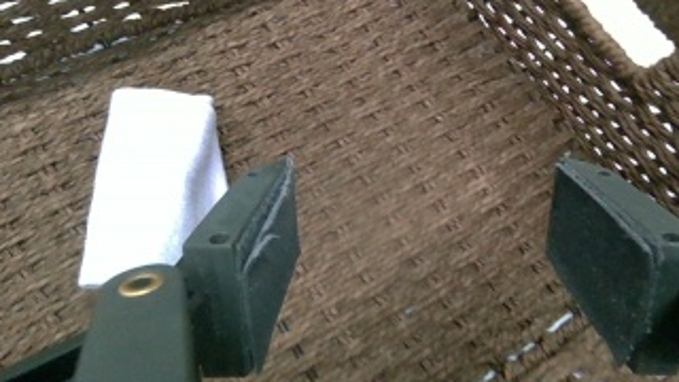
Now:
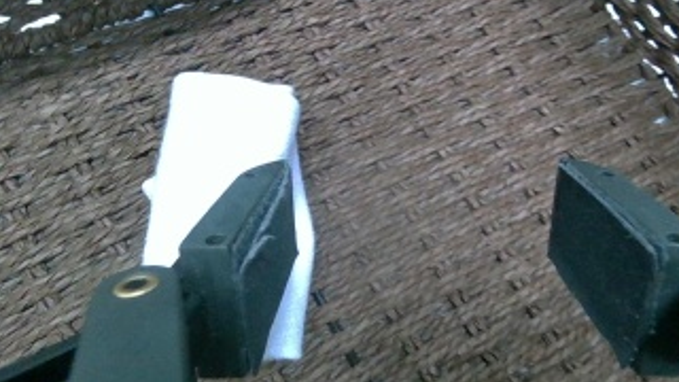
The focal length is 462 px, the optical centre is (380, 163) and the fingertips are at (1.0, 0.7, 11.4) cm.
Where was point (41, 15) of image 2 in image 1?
[10, 53]
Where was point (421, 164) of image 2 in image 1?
[323, 152]
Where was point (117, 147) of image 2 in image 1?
[76, 152]
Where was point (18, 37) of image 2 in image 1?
out of view
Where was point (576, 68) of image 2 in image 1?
[453, 68]
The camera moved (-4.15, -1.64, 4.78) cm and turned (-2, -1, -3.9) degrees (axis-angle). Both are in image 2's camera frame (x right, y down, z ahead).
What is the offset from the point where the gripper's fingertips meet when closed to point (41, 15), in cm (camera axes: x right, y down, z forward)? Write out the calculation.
Same point in image 1: (10, 53)
Lens distortion: small, but the parallax is too slight for a reliable depth
Depth by eye ~ 17.1 cm
Right of the camera ~ -12.7 cm
Down from the camera ~ -5.5 cm
From the fingertips = (right, down, depth) - fingertips = (-12.7, -5.5, 17.1) - (1.0, 0.7, 11.4) = (-13.7, -6.2, 5.7) cm
Would closing now pinch that exact spot? no
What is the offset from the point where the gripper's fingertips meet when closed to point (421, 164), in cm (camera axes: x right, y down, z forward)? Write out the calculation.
Same point in image 1: (323, 152)
Lens distortion: small
Without the rotation = (323, 152) rotated by (2, 1, 3.9) degrees = (333, 132)
Parallax in x = 333 - 421 = -88 px
Pixels from centre = 333 - 380 = -47 px
Depth = (focal length * move right - pixels from centre * move ahead) / parallax = (462 * (-4.15) - (-47) * 4.78) / (-88) = (-1917.3 - (-224.66)) / (-88) = -1692.64 / (-88) = 19.2 cm
Right of the camera = (x - centre x) * depth / focal length = (421 - 380) * 19.2 / 462 = 1.7 cm
Down from the camera = (y - centre y) * depth / focal length = (164 - 163) * 19.2 / 462 = 0.0 cm
From the fingertips = (right, down, depth) - fingertips = (1.7, 0.0, 19.2) - (1.0, 0.7, 11.4) = (0.7, -0.7, 7.8) cm
Would closing now pinch that exact spot? no
